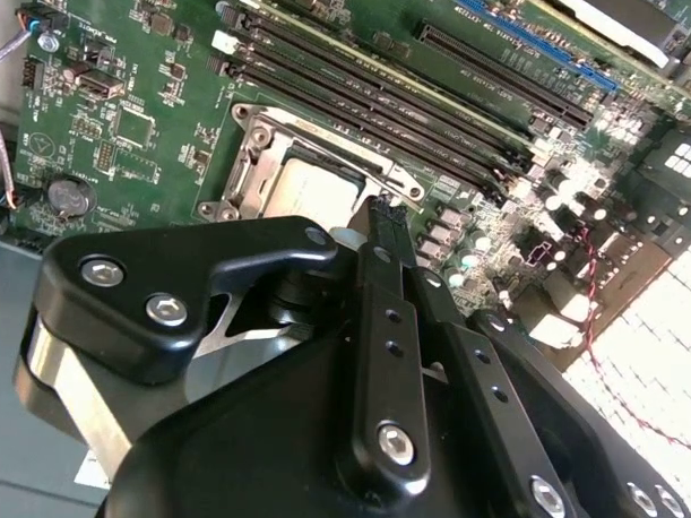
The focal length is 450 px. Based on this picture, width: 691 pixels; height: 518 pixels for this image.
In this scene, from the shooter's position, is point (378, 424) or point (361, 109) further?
point (361, 109)

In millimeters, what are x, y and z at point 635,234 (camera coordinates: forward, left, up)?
(233, -152, 13)

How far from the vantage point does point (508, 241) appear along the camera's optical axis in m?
0.247

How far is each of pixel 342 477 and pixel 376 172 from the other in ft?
0.577

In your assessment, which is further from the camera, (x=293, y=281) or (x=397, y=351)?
(x=293, y=281)

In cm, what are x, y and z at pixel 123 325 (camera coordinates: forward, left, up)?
(6.7, 3.3, -1.0)

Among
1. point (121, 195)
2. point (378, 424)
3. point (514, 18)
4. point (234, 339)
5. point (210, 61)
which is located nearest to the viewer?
point (378, 424)

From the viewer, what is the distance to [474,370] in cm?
8.7

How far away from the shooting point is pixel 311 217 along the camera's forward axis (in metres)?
0.230

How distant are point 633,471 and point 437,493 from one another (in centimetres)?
4.4

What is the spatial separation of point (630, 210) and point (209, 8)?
0.730 feet

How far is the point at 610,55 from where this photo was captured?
5.43 inches

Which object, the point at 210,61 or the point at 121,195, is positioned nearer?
the point at 210,61

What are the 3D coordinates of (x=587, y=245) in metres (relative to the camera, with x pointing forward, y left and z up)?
(0.220, -0.120, 0.006)

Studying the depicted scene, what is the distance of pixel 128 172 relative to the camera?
0.226 metres

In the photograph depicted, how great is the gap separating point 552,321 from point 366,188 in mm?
123

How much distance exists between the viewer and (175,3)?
0.186 m

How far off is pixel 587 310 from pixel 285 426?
8.62 inches

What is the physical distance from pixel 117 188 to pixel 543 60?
21.7 centimetres

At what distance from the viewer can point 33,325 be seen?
0.076 metres

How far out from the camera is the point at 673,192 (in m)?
0.203

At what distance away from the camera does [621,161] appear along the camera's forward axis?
8.79 inches

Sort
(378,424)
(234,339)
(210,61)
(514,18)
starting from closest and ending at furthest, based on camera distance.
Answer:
(378,424), (234,339), (514,18), (210,61)
